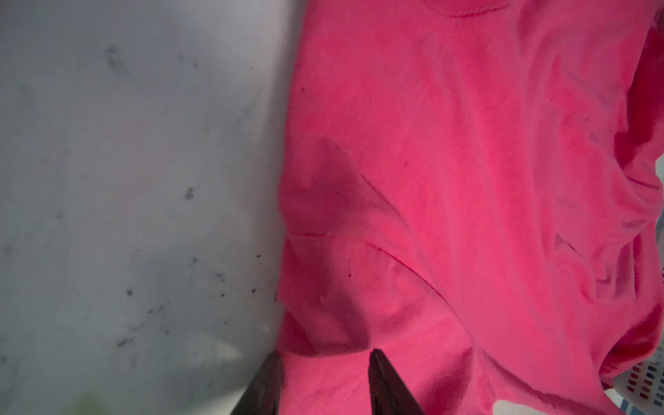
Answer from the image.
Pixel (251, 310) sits 89 millimetres from the camera.
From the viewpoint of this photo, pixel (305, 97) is 84 millimetres away.
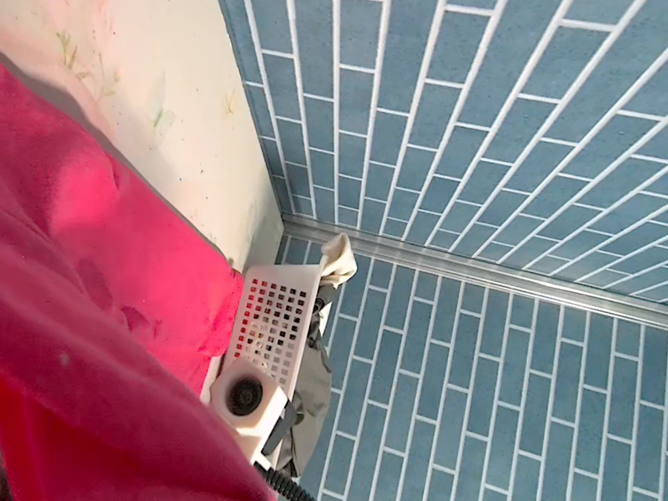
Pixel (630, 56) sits 418 millimetres from the camera.
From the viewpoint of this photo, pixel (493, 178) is 651 millimetres away.
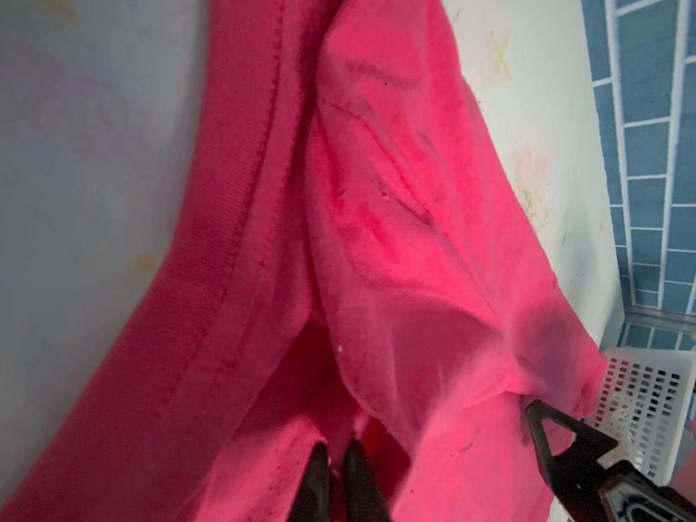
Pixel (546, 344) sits 271 millimetres from the camera.
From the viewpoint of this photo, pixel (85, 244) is 63 millimetres away.
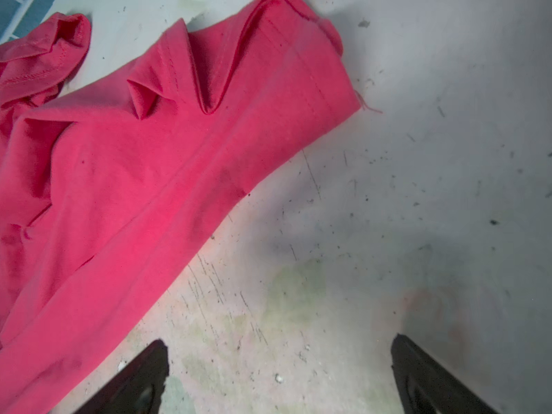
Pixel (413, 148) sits 108 millimetres from the camera.
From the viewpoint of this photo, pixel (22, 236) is 230 millimetres away.
